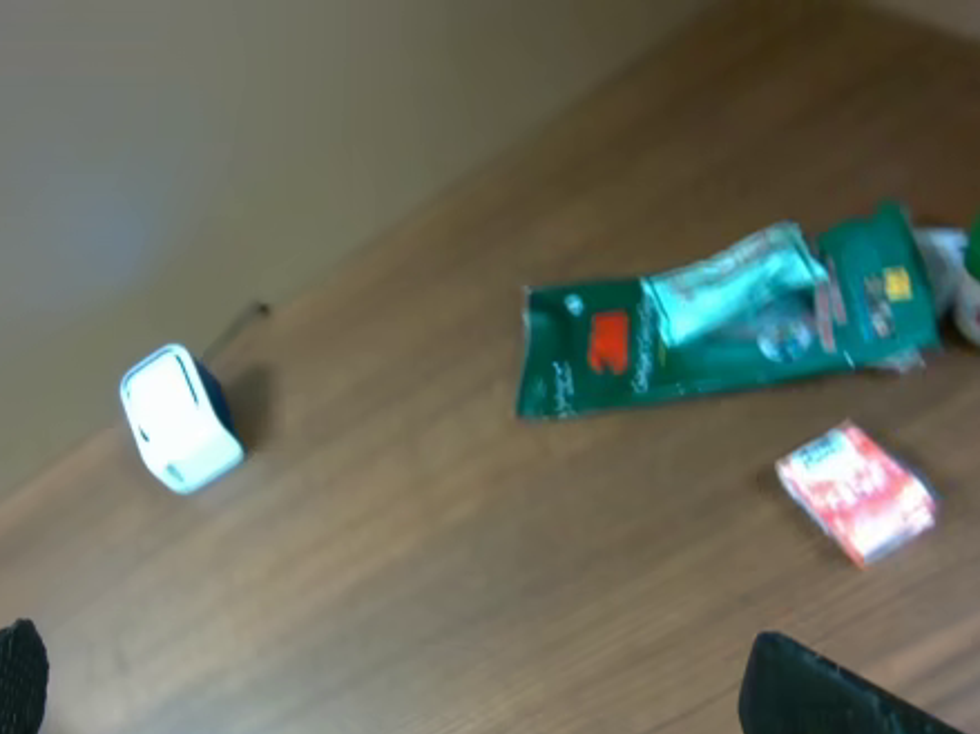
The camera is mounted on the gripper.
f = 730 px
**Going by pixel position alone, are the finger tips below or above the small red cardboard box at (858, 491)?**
Below.

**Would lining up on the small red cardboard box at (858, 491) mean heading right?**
Yes.

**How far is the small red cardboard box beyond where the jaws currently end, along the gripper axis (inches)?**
11.8 inches.

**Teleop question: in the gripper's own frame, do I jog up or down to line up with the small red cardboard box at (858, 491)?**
Down.

